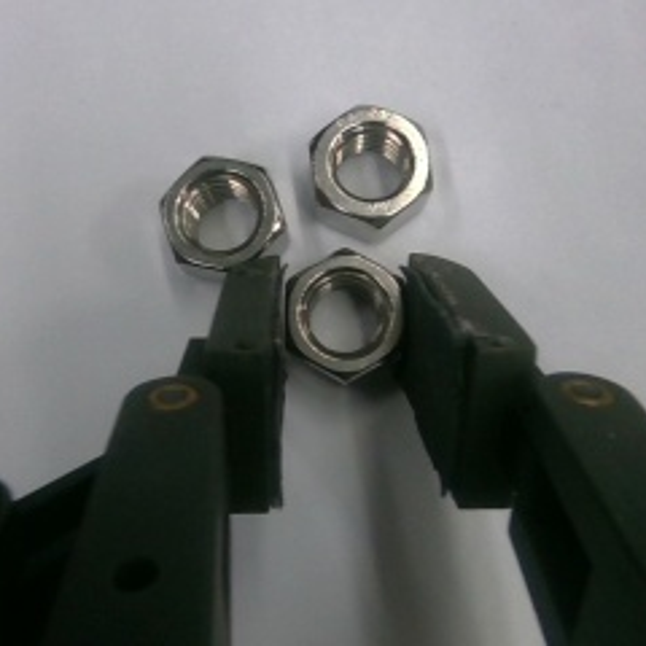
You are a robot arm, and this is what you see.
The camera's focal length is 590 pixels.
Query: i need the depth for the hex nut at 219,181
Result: 10.5 cm
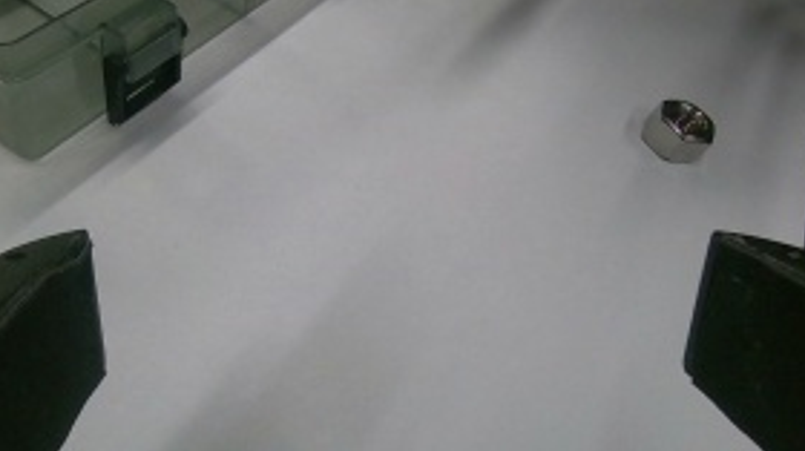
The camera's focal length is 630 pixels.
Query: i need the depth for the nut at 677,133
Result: 21.9 cm
